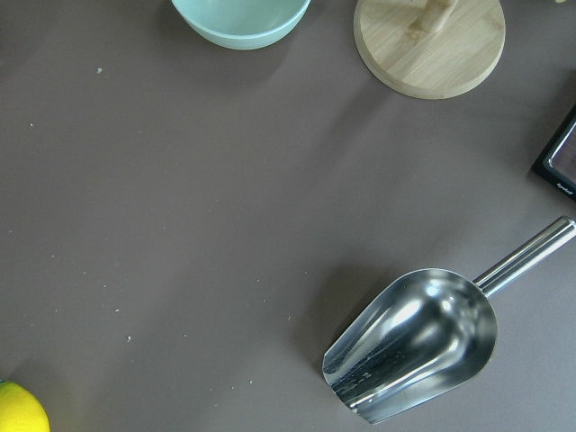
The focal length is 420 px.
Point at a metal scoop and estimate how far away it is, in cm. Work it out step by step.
Location: (425, 337)
Endpoints: (434, 269), (483, 365)
Apparent size = sqrt((483 - 434)^2 + (365 - 269)^2) = 108 px
Physical size ≈ 8.4 cm
Distance = focal length * physical size / apparent size = 420 * 8.4 / 108 = 32.7 cm
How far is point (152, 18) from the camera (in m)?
0.413
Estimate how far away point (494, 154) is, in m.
0.398
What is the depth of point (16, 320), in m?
0.365
